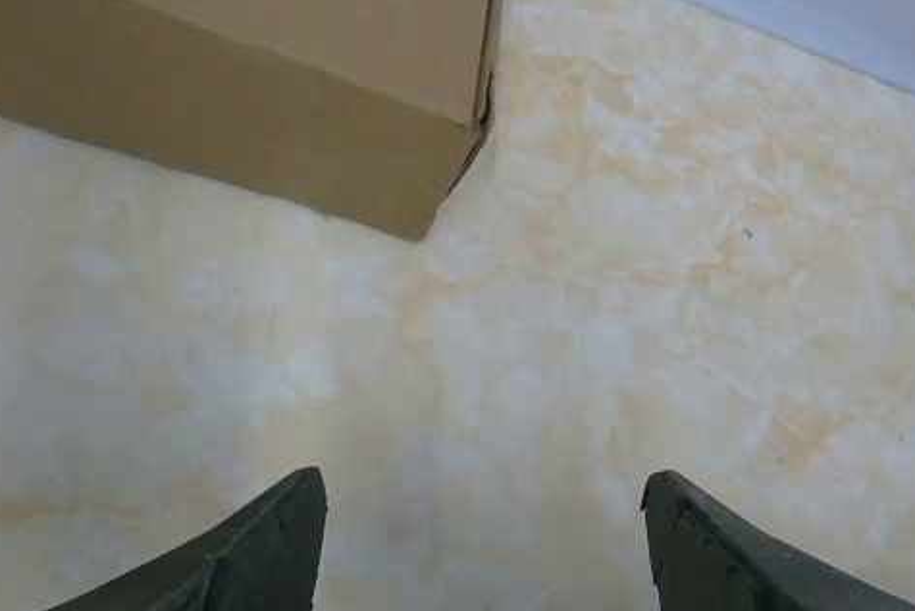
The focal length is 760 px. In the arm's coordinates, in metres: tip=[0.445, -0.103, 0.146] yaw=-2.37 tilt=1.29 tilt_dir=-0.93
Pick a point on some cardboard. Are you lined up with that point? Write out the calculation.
Cardboard: pixel (311, 68)
Spot straight below the gripper: (355, 581)
Offset right in the image ≈ -0.040 m
Offset up in the image ≈ 0.145 m
Image right, in the arm's axes = (cos(yaw), sin(yaw)) = (cos(-2.37), sin(-2.37)) = (-0.717, -0.697)
Image up, in the arm's axes = (-sin(yaw), cos(yaw)) = (0.697, -0.717)
Move = offset right · image right + offset up · image up = -0.040 · (-0.717, -0.697) + 0.145 · (0.697, -0.717) = (0.130, -0.076) m
New position = tip + move = (0.445, -0.103) + (0.130, -0.076) = (0.575, -0.179) m
Distance to move = √(0.130² + (-0.076)²) = 0.151 m
Lined up (within 0.02 m)? 0.151 ≥ 0.02, so no
